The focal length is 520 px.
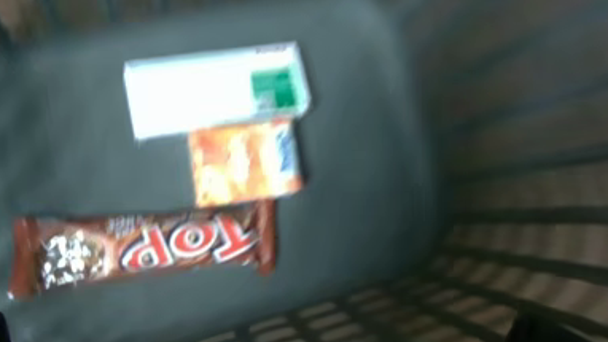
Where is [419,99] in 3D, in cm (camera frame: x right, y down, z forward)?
(8.8, -5.6, 41.1)

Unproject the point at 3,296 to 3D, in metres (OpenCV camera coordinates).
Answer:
(-0.203, 0.085, 0.331)

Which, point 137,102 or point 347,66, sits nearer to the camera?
point 137,102

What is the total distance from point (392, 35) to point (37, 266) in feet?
1.030

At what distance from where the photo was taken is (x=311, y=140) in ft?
1.305

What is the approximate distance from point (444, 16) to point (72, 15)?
0.825ft

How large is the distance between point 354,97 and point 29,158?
24.5 centimetres

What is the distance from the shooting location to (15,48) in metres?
0.338

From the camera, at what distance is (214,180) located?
35.3cm

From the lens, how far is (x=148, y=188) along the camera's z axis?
0.363 meters

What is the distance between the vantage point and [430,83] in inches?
15.62

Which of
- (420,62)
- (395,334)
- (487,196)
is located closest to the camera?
(395,334)

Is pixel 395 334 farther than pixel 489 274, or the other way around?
pixel 489 274

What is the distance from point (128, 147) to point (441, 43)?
0.236 m

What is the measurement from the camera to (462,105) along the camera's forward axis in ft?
1.222

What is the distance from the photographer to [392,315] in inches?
13.23

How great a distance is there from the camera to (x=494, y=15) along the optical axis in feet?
1.067

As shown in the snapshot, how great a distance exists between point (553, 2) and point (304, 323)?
0.791 feet

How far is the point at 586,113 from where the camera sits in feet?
0.947

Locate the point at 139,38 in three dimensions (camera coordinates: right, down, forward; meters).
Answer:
(-0.121, -0.097, 0.367)

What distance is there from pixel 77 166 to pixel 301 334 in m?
0.192

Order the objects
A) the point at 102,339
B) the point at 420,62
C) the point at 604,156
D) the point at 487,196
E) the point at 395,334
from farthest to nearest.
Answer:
the point at 420,62 > the point at 487,196 > the point at 102,339 > the point at 395,334 > the point at 604,156

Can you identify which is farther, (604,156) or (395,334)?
(395,334)
